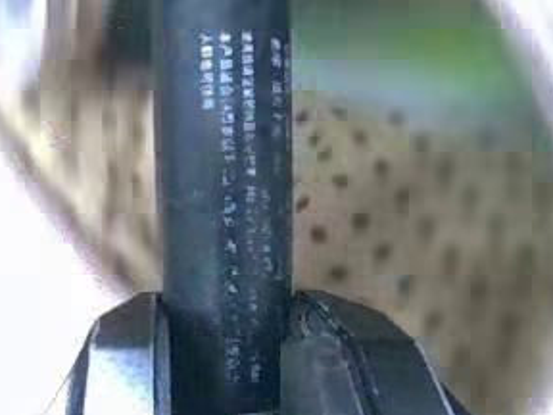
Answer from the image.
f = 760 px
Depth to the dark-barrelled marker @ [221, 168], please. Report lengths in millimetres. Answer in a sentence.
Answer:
The distance between the lens and the dark-barrelled marker @ [221, 168] is 87 mm.
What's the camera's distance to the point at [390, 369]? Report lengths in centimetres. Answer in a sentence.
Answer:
From the viewpoint of this photo, the point at [390, 369] is 7 cm away.
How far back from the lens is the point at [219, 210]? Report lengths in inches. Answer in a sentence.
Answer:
The point at [219, 210] appears at a camera distance of 3 in.
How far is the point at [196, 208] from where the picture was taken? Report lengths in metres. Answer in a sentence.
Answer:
The point at [196, 208] has a depth from the camera of 0.09 m.
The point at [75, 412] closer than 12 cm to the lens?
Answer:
Yes
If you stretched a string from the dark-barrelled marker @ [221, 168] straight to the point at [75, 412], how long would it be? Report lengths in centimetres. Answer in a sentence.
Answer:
The dark-barrelled marker @ [221, 168] and the point at [75, 412] sit about 3 cm from each other.
